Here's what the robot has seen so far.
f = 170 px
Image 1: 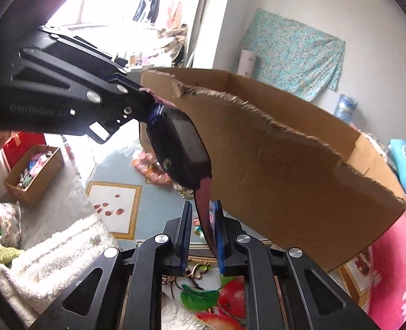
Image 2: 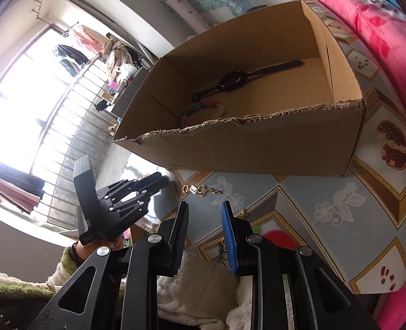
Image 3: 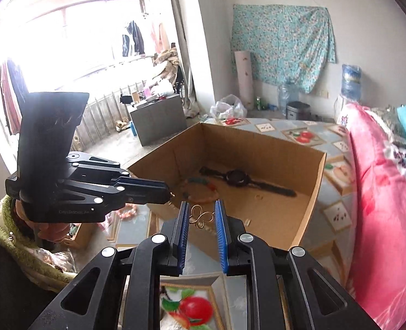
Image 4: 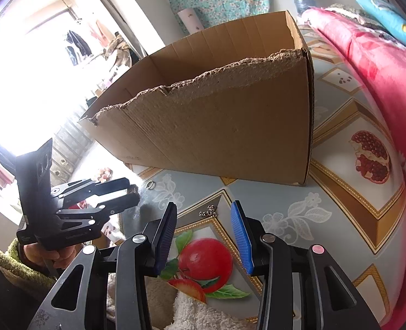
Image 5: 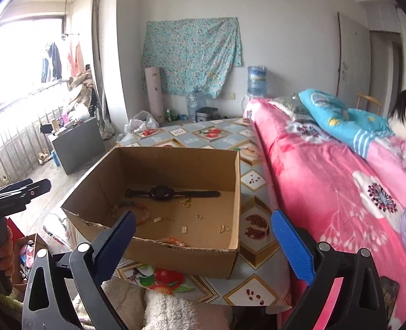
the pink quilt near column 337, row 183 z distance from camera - 317 mm
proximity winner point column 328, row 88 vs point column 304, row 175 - point column 304, row 175
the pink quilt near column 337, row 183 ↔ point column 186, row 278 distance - 394 mm
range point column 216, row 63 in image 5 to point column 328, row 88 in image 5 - 1673 mm
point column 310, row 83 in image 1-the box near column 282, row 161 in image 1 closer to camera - the box near column 282, row 161 in image 1
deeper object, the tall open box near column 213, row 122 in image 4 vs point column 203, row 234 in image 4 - point column 203, row 234 in image 4
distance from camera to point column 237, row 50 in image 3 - 1811 mm
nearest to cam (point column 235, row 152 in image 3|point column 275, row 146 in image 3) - point column 275, row 146 in image 3
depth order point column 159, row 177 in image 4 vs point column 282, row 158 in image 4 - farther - point column 159, row 177 in image 4
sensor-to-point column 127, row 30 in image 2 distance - 1274 mm
